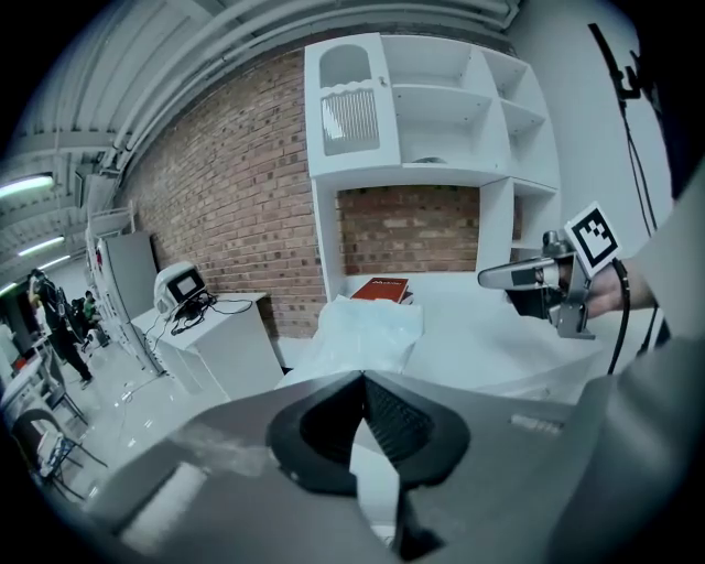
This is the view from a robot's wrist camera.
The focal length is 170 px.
Do you think the spot at <419, 289> or the spot at <474, 381> is closer to the camera? Format: JSON

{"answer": "spot at <474, 381>"}

What distance separates the spot at <448, 180> from the spot at <335, 263> in centimeters? Format: JSON

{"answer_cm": 59.1}

Let me know the depth of the spot at <279, 176>. I need it in centimeters. Format: JSON

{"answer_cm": 75.9}

camera to the spot at <448, 180> distance pls
I need it in centimeters. Format: JSON

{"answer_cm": 55.0}

The spot at <239, 250> — depth in centimeters? Format: JSON

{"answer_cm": 94.5}

